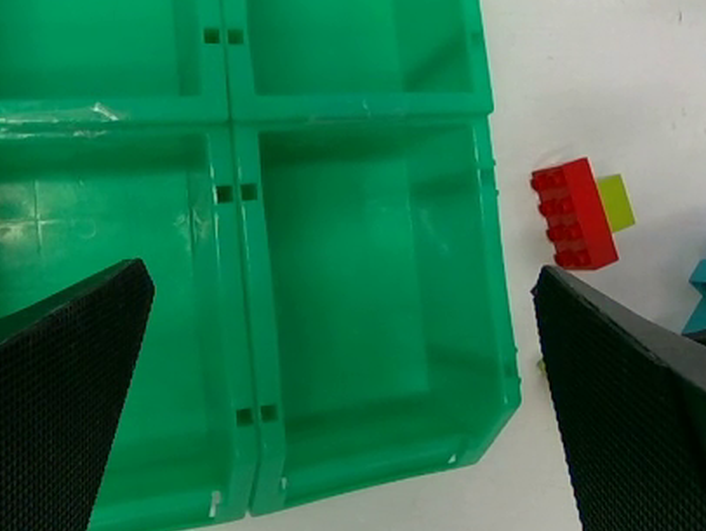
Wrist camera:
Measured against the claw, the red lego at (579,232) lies right.
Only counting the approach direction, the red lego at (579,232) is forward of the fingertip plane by 15 cm.
